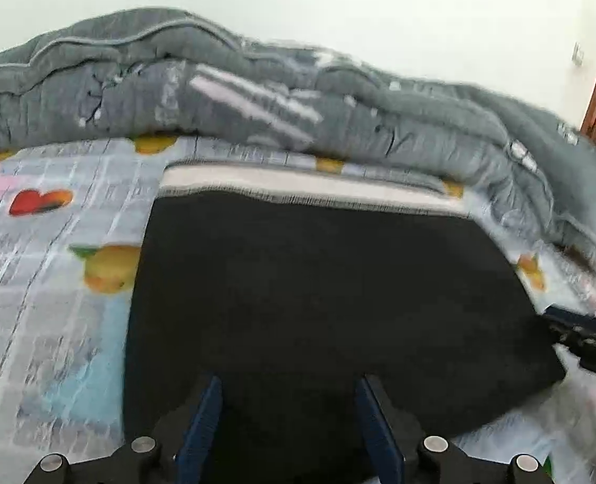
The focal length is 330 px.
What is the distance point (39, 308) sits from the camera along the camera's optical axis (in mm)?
160

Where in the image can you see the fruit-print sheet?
[4, 276]

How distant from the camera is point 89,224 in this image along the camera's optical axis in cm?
25.4

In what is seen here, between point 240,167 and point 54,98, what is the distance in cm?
33.5

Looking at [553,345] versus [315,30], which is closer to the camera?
[553,345]

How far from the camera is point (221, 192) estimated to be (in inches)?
10.18

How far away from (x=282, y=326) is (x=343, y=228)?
0.111 meters

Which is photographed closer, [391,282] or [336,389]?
[336,389]

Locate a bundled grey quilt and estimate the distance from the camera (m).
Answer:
[135, 75], 0.366 m

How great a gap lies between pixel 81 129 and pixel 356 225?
1.294 feet

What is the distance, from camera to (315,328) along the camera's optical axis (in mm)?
166

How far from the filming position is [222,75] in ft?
1.239

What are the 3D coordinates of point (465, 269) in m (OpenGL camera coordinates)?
(0.138, -0.018, -0.242)

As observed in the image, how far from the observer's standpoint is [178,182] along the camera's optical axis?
0.264 metres

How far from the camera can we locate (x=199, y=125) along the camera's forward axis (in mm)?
396

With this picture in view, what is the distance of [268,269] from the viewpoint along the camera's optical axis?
0.640 feet

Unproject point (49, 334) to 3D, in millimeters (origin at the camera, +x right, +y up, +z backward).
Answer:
(-148, -48, -147)

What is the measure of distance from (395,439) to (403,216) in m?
0.238

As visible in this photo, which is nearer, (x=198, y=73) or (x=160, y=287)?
(x=160, y=287)
